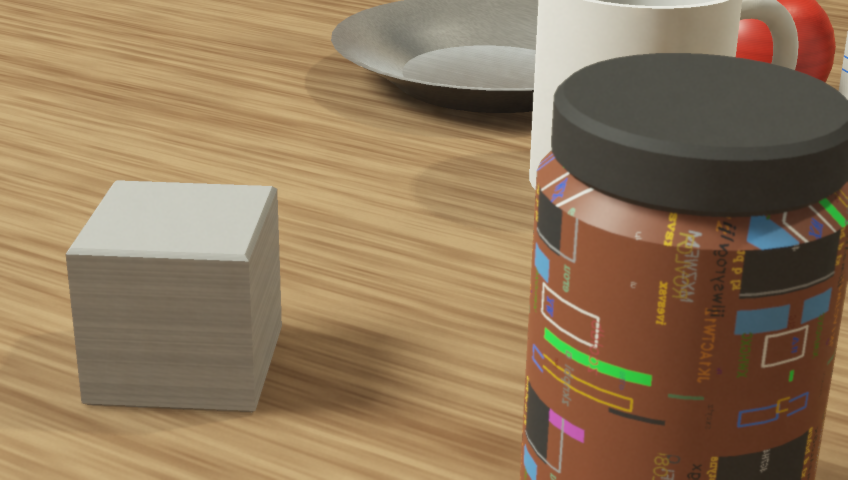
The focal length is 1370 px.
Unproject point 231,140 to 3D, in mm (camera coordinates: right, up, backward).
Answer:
(-83, 43, -588)

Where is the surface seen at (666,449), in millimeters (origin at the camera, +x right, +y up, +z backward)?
(52, -45, -291)

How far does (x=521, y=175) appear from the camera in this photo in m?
0.558

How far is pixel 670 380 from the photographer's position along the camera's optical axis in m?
0.284

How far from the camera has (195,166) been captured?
1.841 ft

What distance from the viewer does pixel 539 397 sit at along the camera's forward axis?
0.312m

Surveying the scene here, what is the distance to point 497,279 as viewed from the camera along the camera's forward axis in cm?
47.3

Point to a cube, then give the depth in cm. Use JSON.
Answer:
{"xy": [177, 296], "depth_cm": 37.7}

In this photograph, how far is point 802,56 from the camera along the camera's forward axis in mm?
592

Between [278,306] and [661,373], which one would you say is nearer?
[661,373]

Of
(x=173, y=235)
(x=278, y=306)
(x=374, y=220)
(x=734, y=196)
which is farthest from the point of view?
(x=374, y=220)

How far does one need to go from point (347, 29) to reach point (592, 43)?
0.203 m

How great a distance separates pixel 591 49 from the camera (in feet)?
1.633

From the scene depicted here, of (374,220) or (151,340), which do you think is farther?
(374,220)

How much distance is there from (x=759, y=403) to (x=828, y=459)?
3.99 inches

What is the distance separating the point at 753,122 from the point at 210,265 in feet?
0.524

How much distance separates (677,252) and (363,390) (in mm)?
156

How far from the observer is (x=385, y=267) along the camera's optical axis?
0.480 m

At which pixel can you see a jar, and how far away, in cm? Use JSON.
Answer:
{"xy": [686, 272], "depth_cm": 27.3}
